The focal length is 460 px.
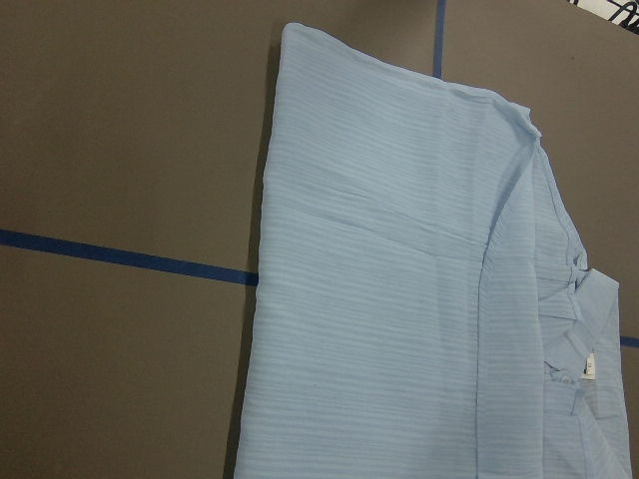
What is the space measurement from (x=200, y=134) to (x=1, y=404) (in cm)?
22.5

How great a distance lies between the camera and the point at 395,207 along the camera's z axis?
0.411m

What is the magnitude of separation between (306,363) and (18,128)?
0.263 meters

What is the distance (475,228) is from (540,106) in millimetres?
178

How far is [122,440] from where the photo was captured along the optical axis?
30.1 centimetres

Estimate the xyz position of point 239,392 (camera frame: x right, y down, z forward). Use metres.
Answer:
(-0.058, 0.108, 0.333)

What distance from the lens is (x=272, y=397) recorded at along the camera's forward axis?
1.118 feet

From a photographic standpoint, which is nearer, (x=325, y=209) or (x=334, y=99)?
(x=325, y=209)

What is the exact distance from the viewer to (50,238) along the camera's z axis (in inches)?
12.19

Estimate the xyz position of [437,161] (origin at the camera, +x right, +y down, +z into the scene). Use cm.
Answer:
(11.1, -7.7, 43.9)

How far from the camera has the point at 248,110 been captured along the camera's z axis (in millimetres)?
381

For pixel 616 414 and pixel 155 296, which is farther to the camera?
pixel 616 414

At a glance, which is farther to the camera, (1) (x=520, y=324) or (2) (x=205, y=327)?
(1) (x=520, y=324)

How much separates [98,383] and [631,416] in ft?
1.611

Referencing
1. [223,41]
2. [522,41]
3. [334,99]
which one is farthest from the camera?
[522,41]

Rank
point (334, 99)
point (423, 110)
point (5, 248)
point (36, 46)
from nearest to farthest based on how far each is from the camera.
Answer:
point (5, 248), point (36, 46), point (334, 99), point (423, 110)

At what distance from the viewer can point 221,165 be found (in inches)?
14.27

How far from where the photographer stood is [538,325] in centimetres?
43.5

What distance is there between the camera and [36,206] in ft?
1.019

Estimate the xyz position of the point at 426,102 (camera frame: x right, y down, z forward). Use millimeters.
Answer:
(103, -135, 449)

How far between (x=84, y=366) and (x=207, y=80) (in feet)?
0.760

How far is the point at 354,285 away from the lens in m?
0.381

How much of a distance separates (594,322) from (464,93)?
263mm
